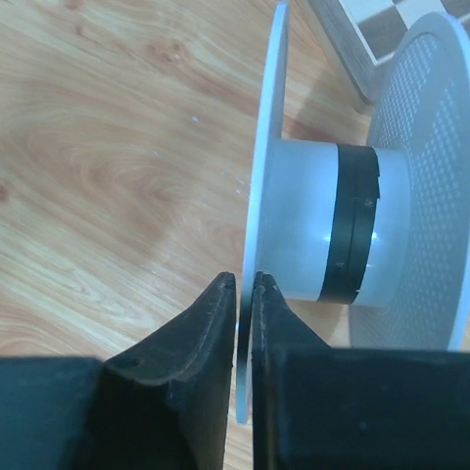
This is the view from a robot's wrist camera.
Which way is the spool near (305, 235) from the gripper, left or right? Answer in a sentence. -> With respect to the fingers, the spool near (305, 235) is located on the right.
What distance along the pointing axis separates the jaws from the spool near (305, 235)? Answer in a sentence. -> To be level with the spool near (305, 235), the gripper must still advance 30 millimetres.
